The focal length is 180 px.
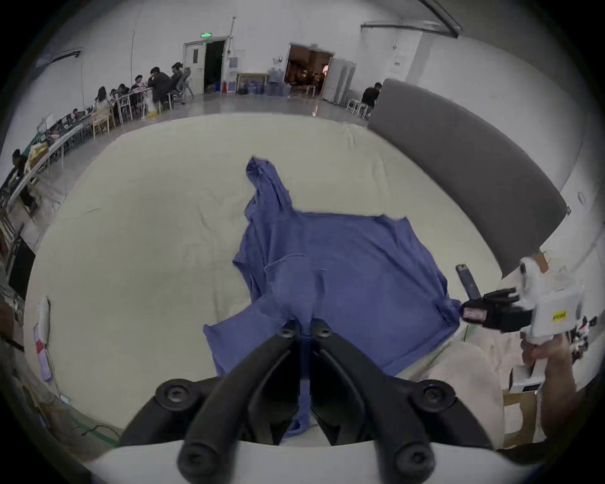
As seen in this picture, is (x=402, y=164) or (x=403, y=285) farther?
(x=402, y=164)

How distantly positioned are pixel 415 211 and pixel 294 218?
47.2 cm

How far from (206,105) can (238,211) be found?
15.212 ft

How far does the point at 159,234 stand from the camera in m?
0.316

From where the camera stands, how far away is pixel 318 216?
0.437 meters

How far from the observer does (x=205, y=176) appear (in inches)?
18.23

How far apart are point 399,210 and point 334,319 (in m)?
0.452

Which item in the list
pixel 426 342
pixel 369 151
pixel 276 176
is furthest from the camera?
pixel 369 151

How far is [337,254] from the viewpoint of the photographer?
1.217 ft

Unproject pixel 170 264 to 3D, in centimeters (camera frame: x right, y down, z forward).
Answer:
(-25.5, 4.3, 28.5)

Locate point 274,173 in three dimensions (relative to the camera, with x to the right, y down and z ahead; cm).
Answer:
(-7.9, -19.3, 46.9)

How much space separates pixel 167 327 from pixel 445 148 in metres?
1.327

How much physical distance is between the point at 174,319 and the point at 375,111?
65.48 inches

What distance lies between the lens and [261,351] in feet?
0.243

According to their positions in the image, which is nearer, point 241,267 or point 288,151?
point 241,267

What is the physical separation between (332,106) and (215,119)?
604.3cm

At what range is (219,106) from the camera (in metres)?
3.028

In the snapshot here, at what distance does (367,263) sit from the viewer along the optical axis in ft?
1.221

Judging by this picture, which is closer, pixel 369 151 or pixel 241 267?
pixel 241 267

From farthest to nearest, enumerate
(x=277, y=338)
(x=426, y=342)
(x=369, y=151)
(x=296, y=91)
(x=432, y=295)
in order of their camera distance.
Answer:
(x=296, y=91) > (x=369, y=151) > (x=432, y=295) > (x=426, y=342) > (x=277, y=338)

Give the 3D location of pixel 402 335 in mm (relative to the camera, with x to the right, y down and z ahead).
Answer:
(189, 177, 278)

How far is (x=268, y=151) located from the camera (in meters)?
0.627

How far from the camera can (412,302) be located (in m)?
0.332
